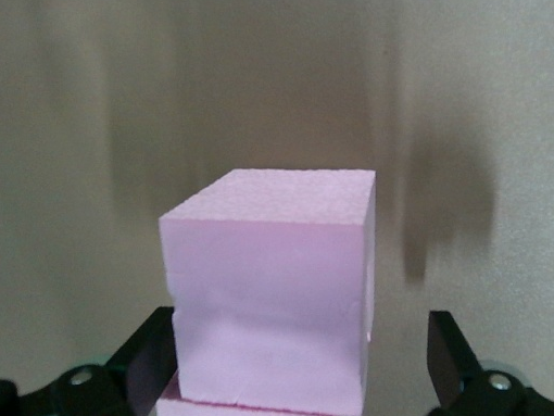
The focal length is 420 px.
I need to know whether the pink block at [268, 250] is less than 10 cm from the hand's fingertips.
Yes.
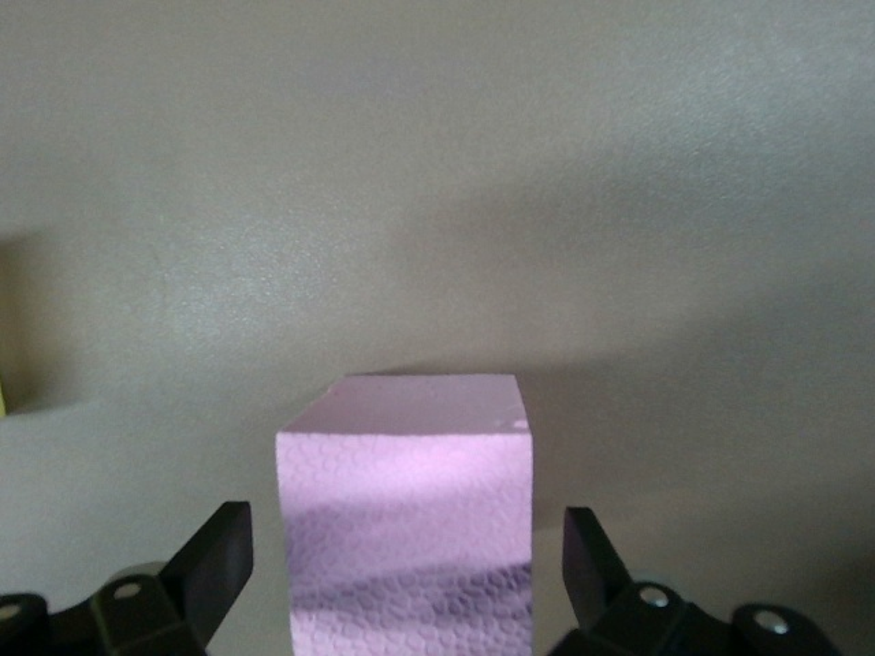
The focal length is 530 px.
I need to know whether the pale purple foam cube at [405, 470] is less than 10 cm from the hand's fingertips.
Yes.
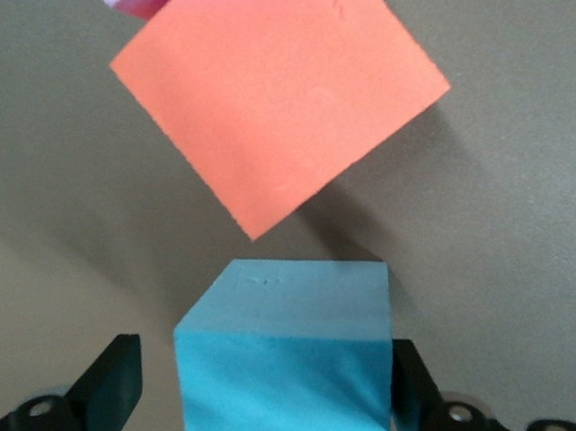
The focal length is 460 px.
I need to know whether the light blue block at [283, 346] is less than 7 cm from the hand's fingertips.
Yes.
